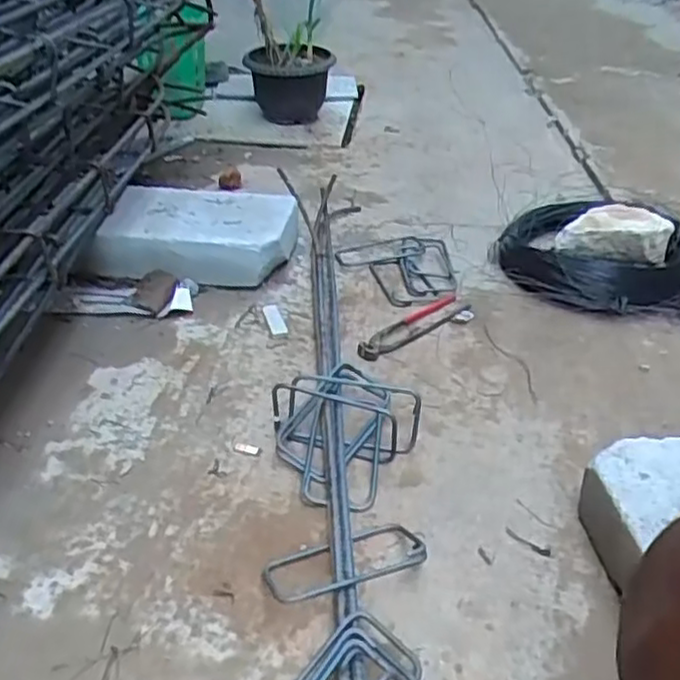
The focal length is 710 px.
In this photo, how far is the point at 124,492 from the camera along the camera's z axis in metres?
0.728

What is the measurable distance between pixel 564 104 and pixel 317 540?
4.954 feet

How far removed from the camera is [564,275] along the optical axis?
3.393 feet

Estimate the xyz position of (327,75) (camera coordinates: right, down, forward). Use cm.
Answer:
(-2.9, -61.7, 166.2)

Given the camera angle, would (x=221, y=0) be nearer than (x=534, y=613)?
No

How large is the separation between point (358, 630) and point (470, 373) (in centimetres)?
41.6

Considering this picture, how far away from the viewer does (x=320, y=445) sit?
78.7 centimetres

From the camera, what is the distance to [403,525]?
70.4 centimetres

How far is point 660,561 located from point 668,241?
981mm

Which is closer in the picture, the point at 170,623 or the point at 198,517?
the point at 170,623

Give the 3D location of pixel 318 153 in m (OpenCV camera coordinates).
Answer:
(-0.047, -0.410, 1.567)

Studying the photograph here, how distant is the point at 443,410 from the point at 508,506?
156mm

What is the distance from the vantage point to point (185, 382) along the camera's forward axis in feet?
2.890

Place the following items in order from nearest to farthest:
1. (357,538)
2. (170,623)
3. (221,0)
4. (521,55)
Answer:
(170,623)
(357,538)
(221,0)
(521,55)

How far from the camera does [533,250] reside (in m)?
1.090

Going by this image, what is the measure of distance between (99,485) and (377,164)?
0.981 metres

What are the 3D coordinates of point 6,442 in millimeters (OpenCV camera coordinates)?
(-367, 113, 783)

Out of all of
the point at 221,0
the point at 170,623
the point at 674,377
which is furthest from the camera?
the point at 221,0

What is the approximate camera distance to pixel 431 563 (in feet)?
2.189

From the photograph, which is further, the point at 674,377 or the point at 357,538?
the point at 674,377

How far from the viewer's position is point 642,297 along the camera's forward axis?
39.32 inches

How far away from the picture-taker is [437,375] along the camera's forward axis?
0.908m

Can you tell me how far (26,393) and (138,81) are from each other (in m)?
0.708
